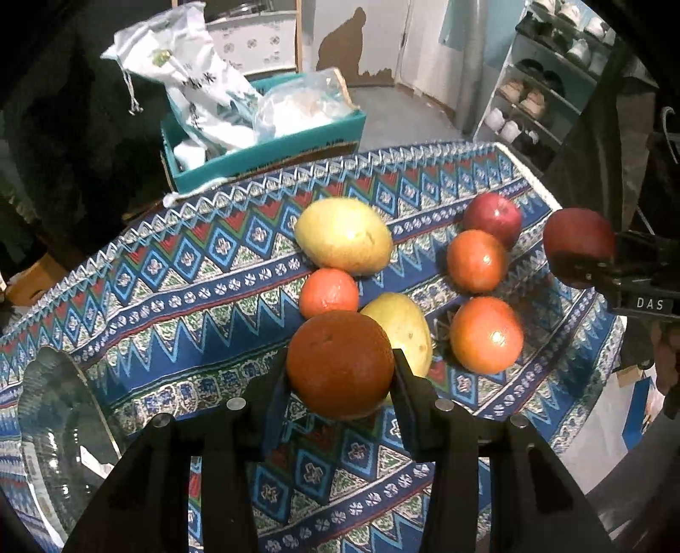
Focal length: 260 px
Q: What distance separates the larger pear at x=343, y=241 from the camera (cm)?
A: That's 18.3 centimetres.
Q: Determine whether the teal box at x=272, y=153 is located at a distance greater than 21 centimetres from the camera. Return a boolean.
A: true
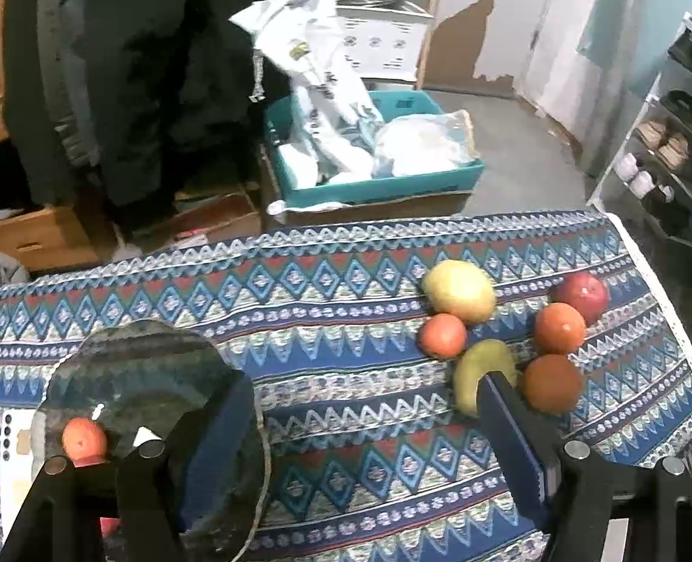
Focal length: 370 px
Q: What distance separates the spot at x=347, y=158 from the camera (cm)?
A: That's 57.4 centimetres.
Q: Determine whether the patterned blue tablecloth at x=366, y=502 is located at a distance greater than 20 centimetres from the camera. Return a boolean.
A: true
